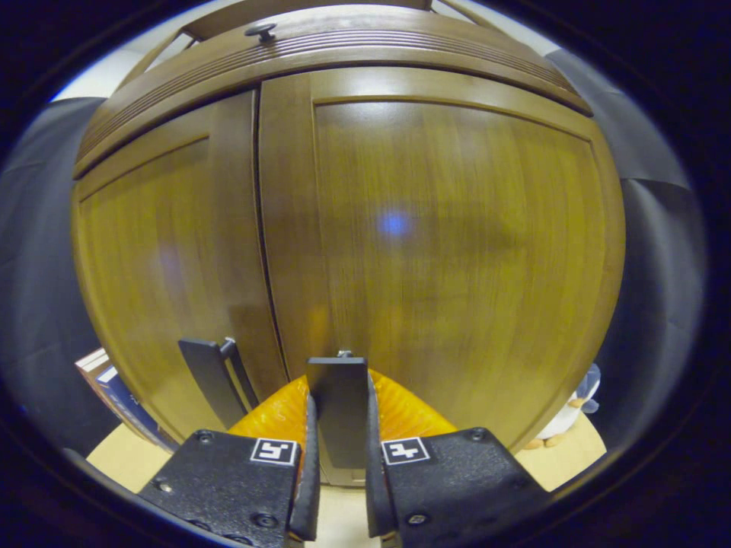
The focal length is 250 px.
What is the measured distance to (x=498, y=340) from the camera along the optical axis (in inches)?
6.11

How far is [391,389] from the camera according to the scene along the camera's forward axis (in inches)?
4.59

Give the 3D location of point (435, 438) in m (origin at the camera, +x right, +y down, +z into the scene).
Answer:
(0.027, 0.065, 0.065)

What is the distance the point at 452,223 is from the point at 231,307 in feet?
0.48

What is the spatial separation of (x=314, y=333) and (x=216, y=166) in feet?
0.44

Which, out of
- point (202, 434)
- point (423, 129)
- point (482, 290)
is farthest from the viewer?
point (482, 290)

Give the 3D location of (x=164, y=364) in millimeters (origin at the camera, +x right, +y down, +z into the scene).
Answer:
(-189, 98, 158)

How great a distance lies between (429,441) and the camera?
64mm

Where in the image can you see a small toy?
(571, 418)

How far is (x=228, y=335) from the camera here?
0.14 metres

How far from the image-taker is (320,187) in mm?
122

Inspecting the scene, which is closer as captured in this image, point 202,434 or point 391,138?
point 202,434

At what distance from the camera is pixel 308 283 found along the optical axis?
13.5 cm

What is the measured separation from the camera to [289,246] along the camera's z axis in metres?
0.13

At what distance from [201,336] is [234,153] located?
0.15 metres

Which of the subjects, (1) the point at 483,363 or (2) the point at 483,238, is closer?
(2) the point at 483,238

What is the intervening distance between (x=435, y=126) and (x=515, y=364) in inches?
8.08

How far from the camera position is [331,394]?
0.354 feet
